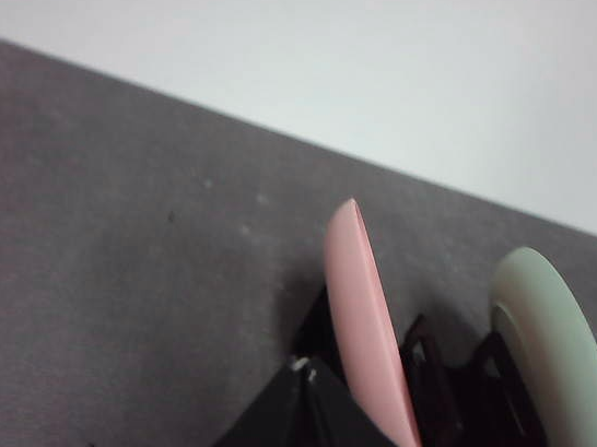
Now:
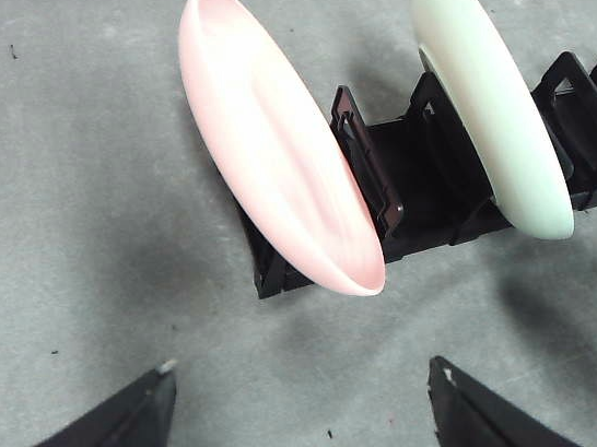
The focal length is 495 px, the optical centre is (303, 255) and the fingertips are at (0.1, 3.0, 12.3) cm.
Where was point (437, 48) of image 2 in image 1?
[520, 311]
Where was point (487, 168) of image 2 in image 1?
[548, 427]
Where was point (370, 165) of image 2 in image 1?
[435, 384]
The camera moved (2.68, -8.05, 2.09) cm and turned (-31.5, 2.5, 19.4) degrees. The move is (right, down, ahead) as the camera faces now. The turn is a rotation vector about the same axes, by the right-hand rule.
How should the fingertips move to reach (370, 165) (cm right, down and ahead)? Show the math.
In image 1: (435, 384)
Lens distortion: small
Without the rotation = (435, 384) rotated by (31.5, -2.5, -19.4) degrees = (405, 60)
Parallax in y = 60 − 165 = -105 px
Pixels from centre = 60 − 255 = -195 px
Depth = (focal length × move down − pixels from centre × move ahead) / parallax = (495 × (-8.05) − (-195) × 2.09) / (-105) = (-3984.75 − (-407.55)) / (-105) = -3577.2 / (-105) = 34.1 cm
Right of the camera = (x − centre x) × depth / focal length = (370 − 303) × 34.1 / 495 = 4.6 cm
Down from the camera = (y − centre y) × depth / focal length = (165 − 255) × 34.1 / 495 = -6.2 cm
From the fingertips = (right, down, depth) − fingertips = (4.6, -6.2, 34.1) − (0.1, 3.0, 12.3) = (4.5, -9.2, 21.8) cm
Would the fingertips close on that exact spot? no
